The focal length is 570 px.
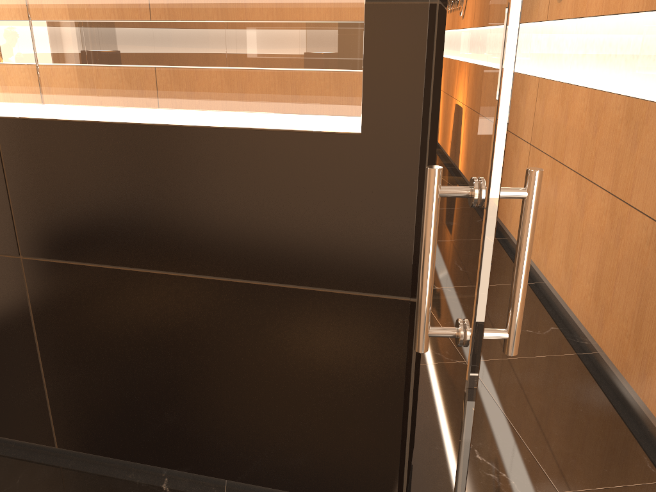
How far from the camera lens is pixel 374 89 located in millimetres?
1629

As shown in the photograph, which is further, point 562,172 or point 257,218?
point 562,172

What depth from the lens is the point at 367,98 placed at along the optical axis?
5.39ft

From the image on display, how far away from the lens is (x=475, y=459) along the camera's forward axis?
8.12 feet

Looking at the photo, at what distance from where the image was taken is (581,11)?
11.7 feet

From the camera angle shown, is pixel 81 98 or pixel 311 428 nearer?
pixel 81 98

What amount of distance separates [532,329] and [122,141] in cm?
275

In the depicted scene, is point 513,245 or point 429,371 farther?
point 513,245

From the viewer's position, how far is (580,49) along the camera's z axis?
11.8 feet

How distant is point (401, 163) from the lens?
168 cm

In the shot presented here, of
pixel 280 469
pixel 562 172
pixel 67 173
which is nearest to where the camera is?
pixel 67 173

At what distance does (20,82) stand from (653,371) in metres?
2.86

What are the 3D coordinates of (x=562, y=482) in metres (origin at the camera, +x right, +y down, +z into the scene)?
(0.97, 0.98, 2.35)

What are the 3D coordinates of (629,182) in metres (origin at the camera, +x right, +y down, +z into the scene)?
(1.54, -0.32, 2.90)

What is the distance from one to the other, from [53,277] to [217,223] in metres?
0.73

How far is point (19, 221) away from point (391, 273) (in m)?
1.37

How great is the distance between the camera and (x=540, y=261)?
4235 mm

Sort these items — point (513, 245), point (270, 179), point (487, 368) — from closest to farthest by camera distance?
point (270, 179) → point (487, 368) → point (513, 245)

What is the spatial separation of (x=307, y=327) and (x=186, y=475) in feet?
3.13

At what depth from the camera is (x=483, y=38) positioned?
0.85 m

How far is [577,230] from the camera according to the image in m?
3.55

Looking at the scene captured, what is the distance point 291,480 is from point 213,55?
1566 millimetres

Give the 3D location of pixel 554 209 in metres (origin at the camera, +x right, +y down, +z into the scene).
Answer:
(1.58, -0.26, 3.97)
